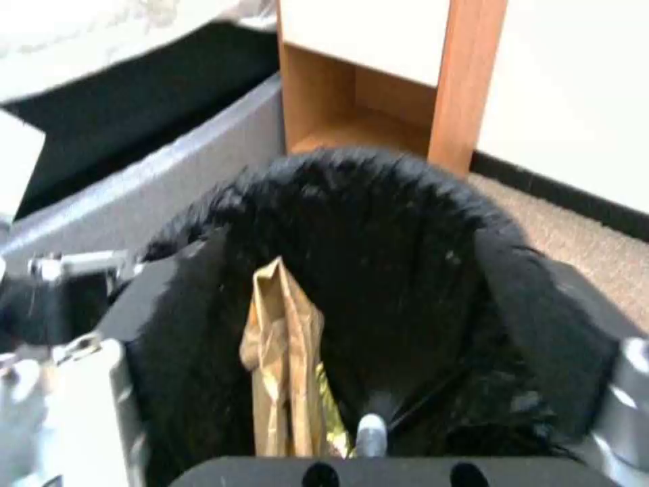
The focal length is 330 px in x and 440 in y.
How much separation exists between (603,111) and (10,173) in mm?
931

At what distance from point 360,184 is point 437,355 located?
120 millimetres

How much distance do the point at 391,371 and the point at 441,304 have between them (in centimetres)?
8.6

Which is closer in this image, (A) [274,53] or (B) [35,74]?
(B) [35,74]

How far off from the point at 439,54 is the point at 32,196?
66.9 centimetres

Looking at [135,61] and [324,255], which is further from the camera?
[135,61]

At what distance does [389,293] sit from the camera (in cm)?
27.4

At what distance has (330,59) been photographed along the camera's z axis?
2.897ft

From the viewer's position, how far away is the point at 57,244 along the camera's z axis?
0.52m

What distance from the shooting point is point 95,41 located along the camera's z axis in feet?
1.62

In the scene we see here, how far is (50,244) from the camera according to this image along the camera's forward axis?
0.51m

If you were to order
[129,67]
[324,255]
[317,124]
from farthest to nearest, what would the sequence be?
1. [317,124]
2. [129,67]
3. [324,255]

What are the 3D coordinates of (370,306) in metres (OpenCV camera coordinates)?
(0.040, 0.041, 0.288)

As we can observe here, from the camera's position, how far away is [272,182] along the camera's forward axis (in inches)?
10.29

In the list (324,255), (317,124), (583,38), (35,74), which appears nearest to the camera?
(324,255)

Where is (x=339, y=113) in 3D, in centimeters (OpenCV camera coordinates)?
(4.2, -29.4, 97.8)

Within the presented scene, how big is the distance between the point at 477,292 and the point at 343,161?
116 millimetres

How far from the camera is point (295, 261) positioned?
288 mm

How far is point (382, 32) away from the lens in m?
0.58

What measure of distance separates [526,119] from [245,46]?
26.51 inches

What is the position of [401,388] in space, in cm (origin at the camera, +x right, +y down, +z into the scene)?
(7.1, 10.0, 30.4)

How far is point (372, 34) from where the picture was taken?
0.59m

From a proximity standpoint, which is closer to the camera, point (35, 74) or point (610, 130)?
point (35, 74)
